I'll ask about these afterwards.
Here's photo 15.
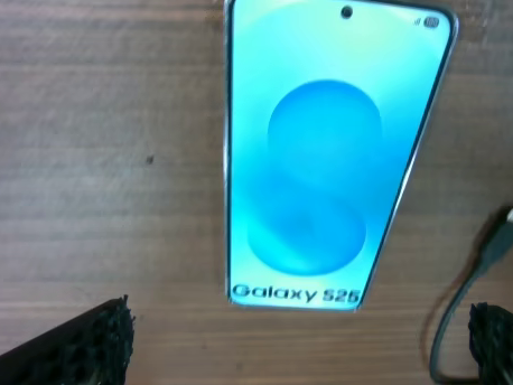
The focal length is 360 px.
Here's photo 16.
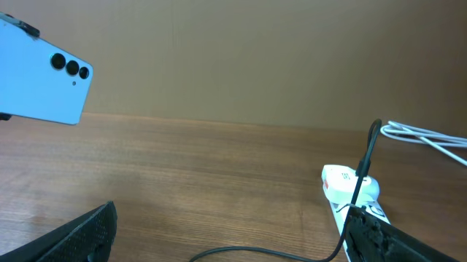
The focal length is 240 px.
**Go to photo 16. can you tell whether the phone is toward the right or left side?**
Left

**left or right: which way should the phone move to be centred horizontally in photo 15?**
Left

